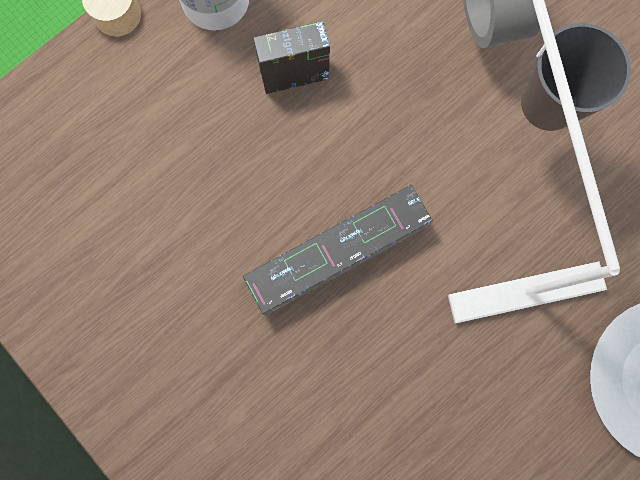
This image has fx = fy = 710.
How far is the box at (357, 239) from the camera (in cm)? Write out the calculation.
True size ~ 19.2 cm
Endpoints: (253, 296), (422, 204)
Size in pixels = sqrt((422 - 253)**2 + (296 - 204)**2) = 192 px
Distance = focal length * true size / size in pixels = 710 * 19.2 / 192 = 71.0 cm
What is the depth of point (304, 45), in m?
0.69
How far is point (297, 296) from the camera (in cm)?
71.2
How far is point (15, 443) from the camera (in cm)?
87.5
